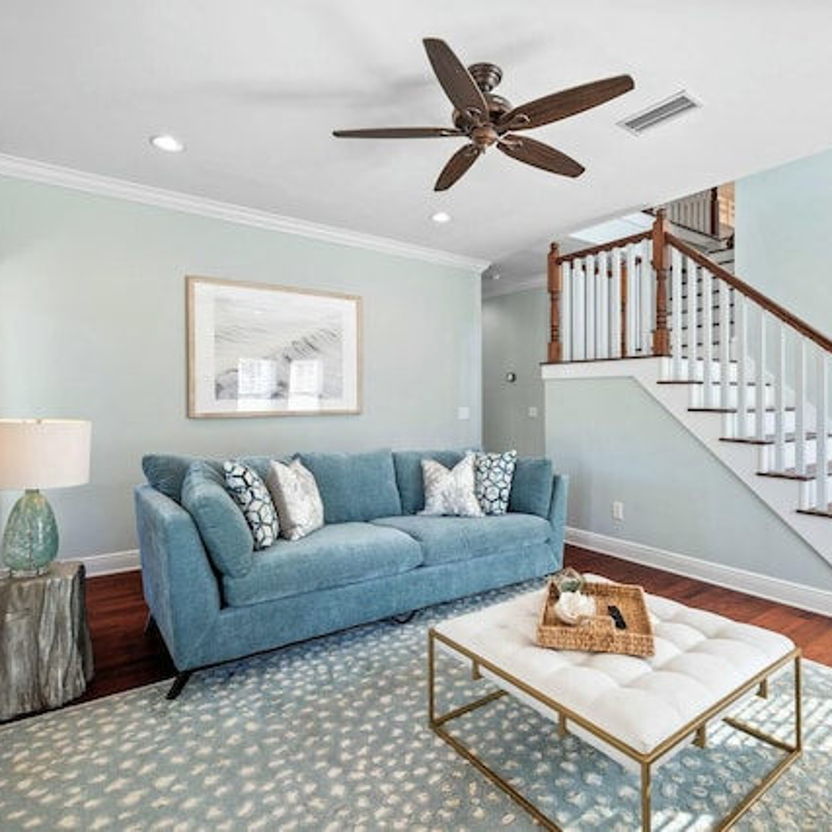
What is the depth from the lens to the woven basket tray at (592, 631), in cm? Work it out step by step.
Edges: (536, 625), (654, 637)
Actual size parallel to the image plane ≈ 35.9 cm
Size in the image = √((654 - 536)² + (637 - 625)²) = 119 px
Focal length ≈ 550 px
Depth = focal length · actual size / size in the image = 550 · 35.9 / 119 = 165.9 cm
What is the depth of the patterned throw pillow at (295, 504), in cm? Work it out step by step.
Edges: (279, 460), (301, 539)
Actual size parallel to the image plane ≈ 40.6 cm
Size in the image = √((301 - 279)² + (539 - 460)²) = 82 px
Depth = focal length · actual size / size in the image = 550 · 40.6 / 82 = 272.3 cm
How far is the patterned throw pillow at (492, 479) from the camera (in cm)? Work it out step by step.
Edges: (495, 452), (495, 515)
Actual size parallel to the image plane ≈ 38.9 cm
Size in the image = 515 - 452 = 63 px
Depth = focal length · actual size / size in the image = 550 · 38.9 / 63 = 339.6 cm
